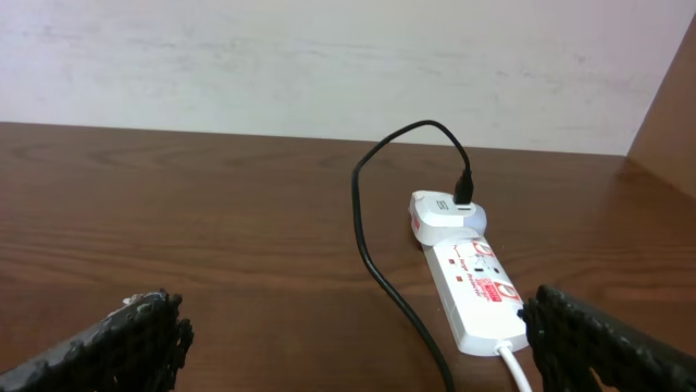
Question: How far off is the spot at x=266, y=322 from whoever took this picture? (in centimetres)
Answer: 28.8 centimetres.

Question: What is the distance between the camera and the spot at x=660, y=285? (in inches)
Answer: 14.1 inches.

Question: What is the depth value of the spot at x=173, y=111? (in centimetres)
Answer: 58.6 centimetres.

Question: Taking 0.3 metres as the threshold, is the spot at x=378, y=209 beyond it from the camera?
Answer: Yep.

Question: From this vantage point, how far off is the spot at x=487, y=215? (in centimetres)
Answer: 44.8 centimetres.

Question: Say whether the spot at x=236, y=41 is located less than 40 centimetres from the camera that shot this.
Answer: Nope.

